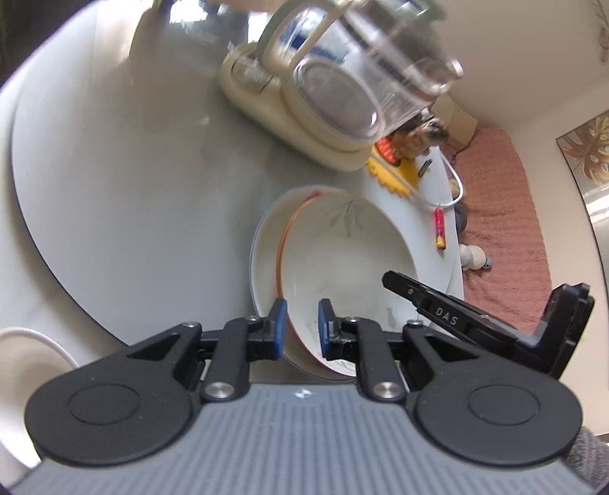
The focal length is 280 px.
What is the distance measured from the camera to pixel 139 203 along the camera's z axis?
225 mm

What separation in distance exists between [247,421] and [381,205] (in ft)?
1.31

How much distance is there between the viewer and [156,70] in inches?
10.59

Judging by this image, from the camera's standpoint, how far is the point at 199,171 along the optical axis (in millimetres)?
268

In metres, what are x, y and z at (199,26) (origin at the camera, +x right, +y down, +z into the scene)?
(-0.163, -0.333, 0.328)

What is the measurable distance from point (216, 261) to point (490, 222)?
1596 mm

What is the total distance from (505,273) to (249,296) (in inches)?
57.90

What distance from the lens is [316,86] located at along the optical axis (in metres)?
0.30

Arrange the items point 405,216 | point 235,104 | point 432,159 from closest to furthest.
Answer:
point 235,104
point 405,216
point 432,159

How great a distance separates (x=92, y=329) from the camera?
18.3 centimetres

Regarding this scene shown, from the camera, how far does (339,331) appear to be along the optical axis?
112mm

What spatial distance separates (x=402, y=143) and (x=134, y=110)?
0.43m

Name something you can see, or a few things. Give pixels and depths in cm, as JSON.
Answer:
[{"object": "larger blue-rimmed plate", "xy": [264, 243], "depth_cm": 25.2}]

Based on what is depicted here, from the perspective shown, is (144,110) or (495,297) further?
(495,297)

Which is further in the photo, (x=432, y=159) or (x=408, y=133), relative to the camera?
(x=432, y=159)

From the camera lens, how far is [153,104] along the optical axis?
0.26 m

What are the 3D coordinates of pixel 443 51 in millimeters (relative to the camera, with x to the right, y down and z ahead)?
(147, -198, 224)

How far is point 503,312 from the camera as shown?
3.746 ft
